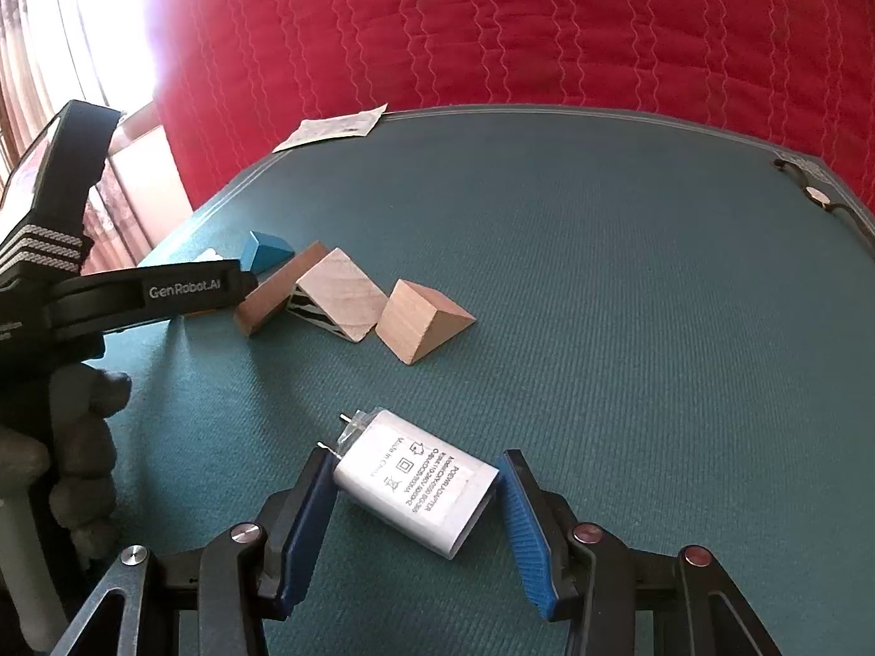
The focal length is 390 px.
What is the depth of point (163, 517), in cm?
13.4
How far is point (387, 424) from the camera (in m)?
0.118
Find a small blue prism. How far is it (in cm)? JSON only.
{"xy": [262, 252], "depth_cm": 23.7}
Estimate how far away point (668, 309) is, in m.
0.158
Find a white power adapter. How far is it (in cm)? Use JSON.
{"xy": [421, 485], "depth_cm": 10.5}
